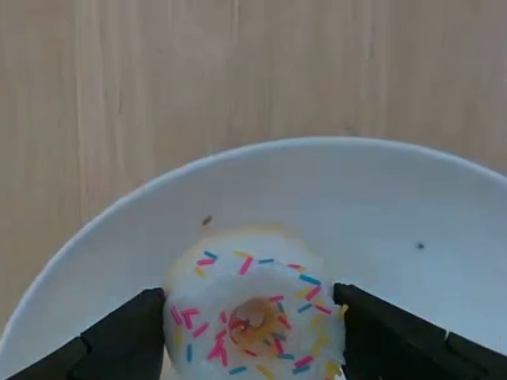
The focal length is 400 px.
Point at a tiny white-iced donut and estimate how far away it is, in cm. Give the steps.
Location: (255, 332)
Edges: (164, 325), (343, 325)
Size in the image = 343 - 164 = 179 px
Real size: about 4.2 cm
Depth = focal length * real size / size in the image = 400 * 4.2 / 179 = 9.4 cm
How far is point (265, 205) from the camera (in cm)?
11.5
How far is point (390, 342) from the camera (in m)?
0.075
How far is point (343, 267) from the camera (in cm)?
12.0
